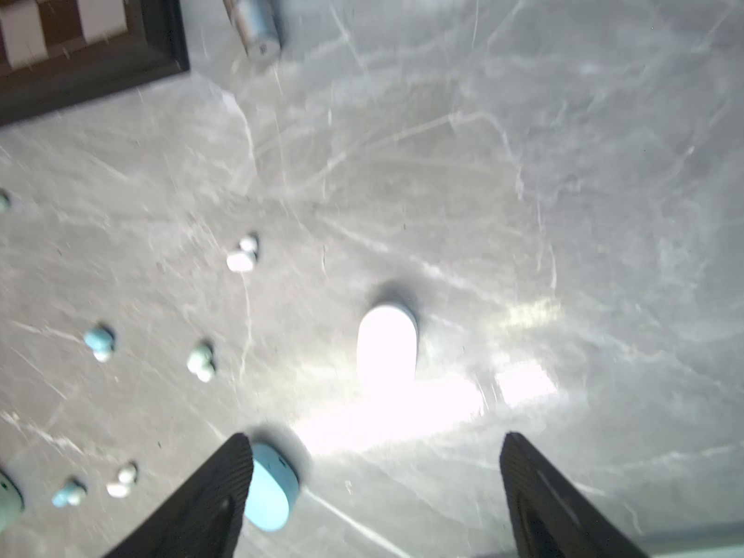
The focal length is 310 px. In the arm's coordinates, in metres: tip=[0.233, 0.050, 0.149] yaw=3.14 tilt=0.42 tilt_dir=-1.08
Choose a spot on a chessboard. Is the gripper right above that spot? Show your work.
Chessboard: at (28, 29)
Going straight down, the gripper lands at: (410, 327)
Error right in the image ~ -0.279 m
Error up in the image ~ 0.202 m
Image right, in the arm's axes = (cos(yaw), sin(yaw)) = (cos(3.14), sin(3.14)) = (-1.000, 0.002)
Image up, in the arm's axes = (-sin(yaw), cos(yaw)) = (-0.002, -1.000)
Move = error right * image right + error up * image up = -0.279 * (-1.000, 0.002) + 0.202 * (-0.002, -1.000) = (0.279, -0.203) m
Goal = tip + move = (0.233, 0.050) + (0.279, -0.203) = (0.512, -0.153) m
Length of the move = sqrt(0.279**2 + (-0.203)**2) = 0.345 m
Lined up (within 0.02 m)? 0.345 >= 0.02, so no
